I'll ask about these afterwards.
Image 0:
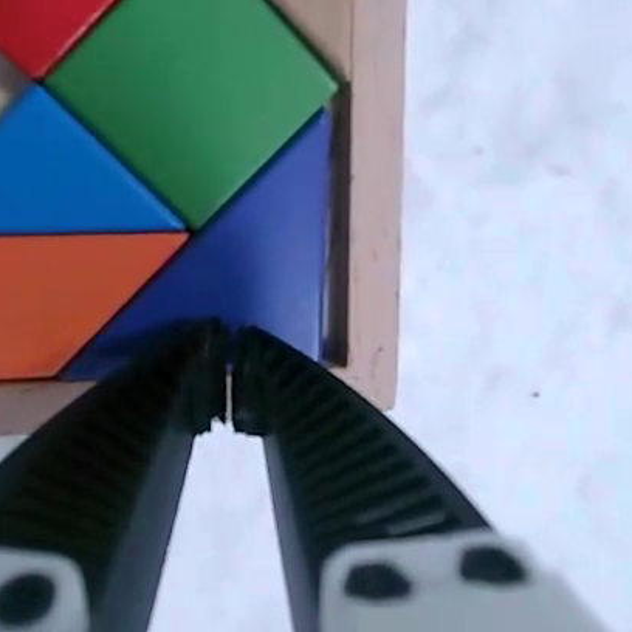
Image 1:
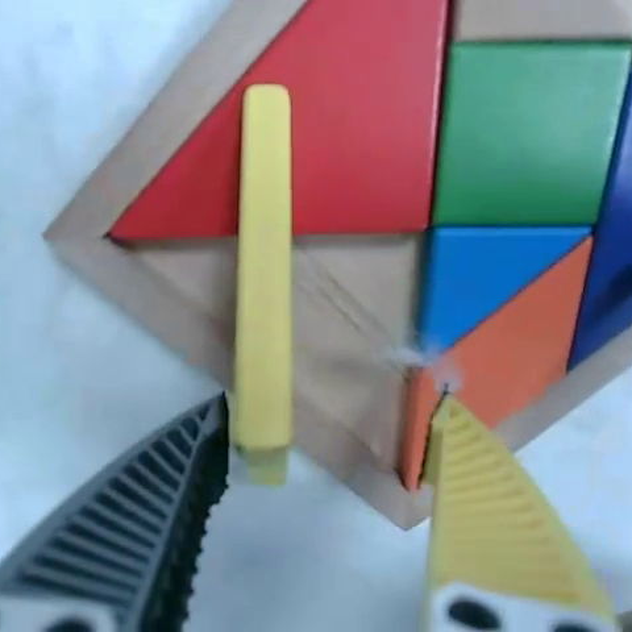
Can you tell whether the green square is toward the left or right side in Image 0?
left
